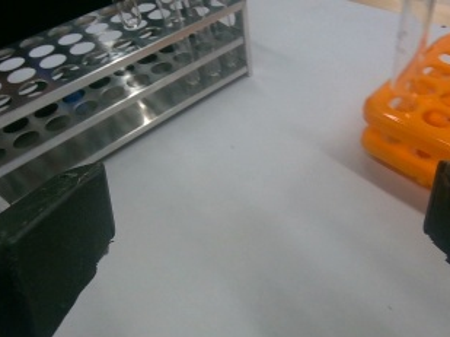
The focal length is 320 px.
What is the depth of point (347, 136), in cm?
25.4
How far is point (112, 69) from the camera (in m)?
0.224
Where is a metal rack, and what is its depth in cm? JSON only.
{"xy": [47, 102], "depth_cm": 20.6}
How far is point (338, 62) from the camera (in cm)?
32.4
